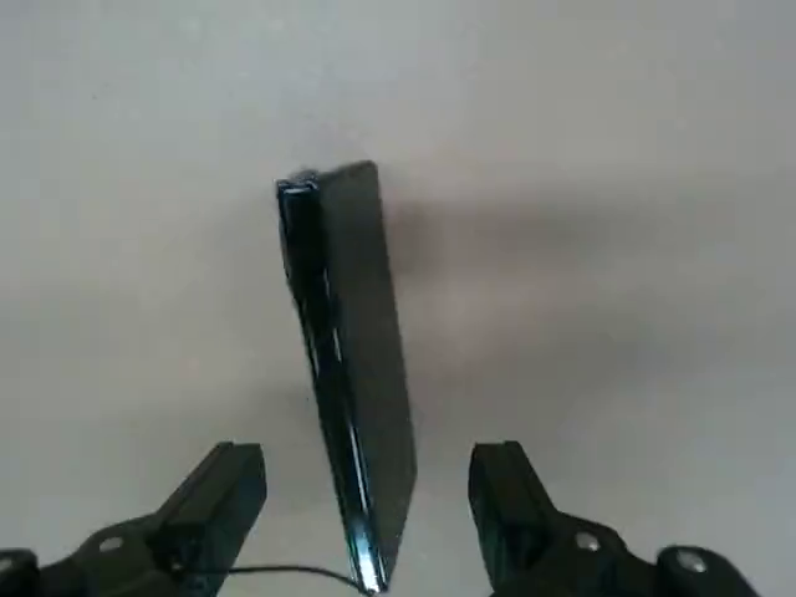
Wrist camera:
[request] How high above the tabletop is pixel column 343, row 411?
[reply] It's 7.9 centimeters up.
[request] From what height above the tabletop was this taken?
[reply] The camera is at 20.2 centimeters.
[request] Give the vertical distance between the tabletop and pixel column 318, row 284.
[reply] Its height is 7.9 centimeters.
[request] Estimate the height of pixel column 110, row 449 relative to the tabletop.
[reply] It's 0.0 centimeters up.
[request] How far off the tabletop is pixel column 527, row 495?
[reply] It's 11.4 centimeters up.
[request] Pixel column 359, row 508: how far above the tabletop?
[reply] It's 7.8 centimeters up.
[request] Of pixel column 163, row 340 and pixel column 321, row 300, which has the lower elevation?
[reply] It's pixel column 163, row 340.
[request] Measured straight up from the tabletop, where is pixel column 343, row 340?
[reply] It's 7.7 centimeters up.
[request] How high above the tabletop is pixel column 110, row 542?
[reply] It's 13.5 centimeters up.
